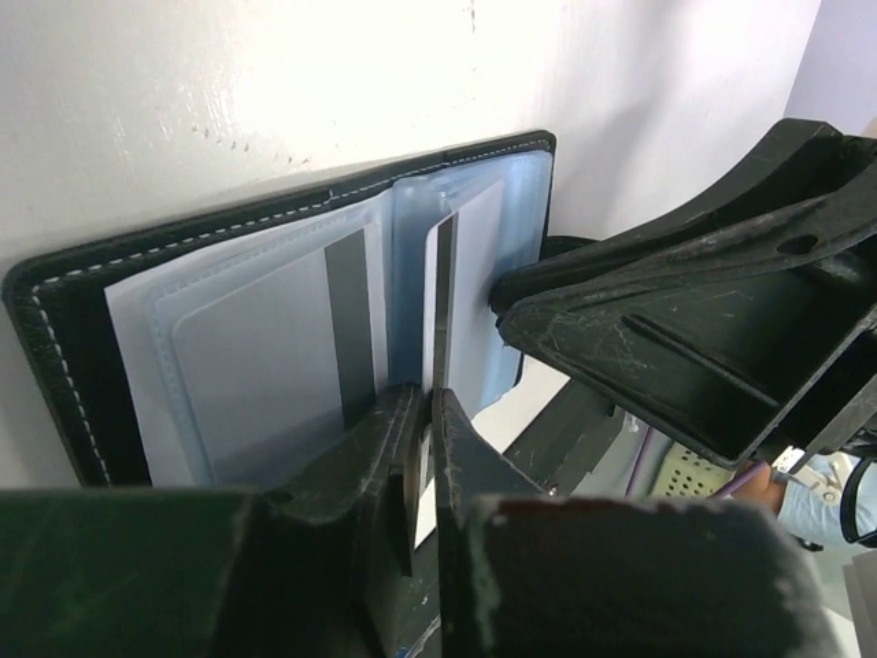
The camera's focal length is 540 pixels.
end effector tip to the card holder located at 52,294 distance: 91 millimeters.
